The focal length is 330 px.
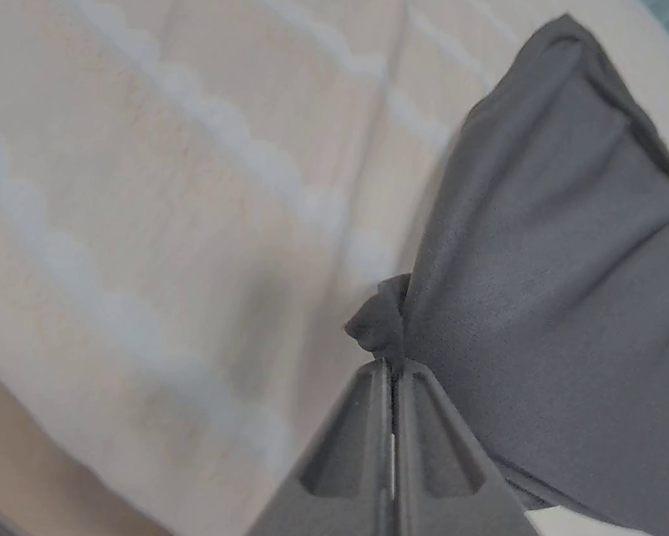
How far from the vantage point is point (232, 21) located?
133 millimetres

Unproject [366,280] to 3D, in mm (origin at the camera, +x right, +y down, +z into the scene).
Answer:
(12, 5, 128)

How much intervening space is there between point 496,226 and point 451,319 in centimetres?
5.2

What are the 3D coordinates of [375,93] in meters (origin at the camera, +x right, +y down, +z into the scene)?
(0.018, -0.085, 0.147)

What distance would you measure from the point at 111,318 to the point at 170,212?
4.1 centimetres

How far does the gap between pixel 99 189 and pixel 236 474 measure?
0.350 ft

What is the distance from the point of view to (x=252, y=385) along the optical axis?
0.11m

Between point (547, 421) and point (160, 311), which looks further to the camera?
point (547, 421)

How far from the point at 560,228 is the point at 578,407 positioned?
0.323 feet

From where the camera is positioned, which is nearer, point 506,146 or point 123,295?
point 123,295

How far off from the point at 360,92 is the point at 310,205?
0.216 feet

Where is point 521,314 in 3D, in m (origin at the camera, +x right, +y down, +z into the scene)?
(0.086, 0.025, 0.141)

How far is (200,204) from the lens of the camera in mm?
116

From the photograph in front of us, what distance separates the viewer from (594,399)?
146 mm

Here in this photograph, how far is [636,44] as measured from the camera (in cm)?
32.5

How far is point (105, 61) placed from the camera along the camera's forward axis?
0.11m

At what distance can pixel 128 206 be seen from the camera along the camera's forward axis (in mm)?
109

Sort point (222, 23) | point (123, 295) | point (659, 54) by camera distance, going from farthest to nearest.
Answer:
1. point (659, 54)
2. point (222, 23)
3. point (123, 295)

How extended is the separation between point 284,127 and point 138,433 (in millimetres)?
124

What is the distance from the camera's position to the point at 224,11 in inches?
5.24

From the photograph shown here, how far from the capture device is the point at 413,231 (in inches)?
5.41

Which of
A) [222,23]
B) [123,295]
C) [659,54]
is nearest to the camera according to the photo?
[123,295]

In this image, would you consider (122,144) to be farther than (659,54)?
No
